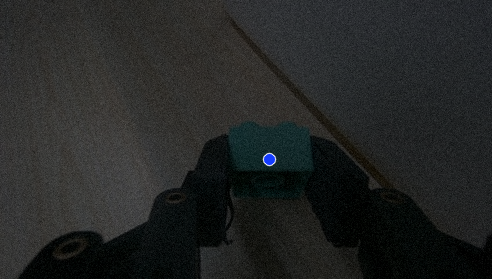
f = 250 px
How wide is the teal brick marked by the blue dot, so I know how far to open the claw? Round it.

3 centimeters

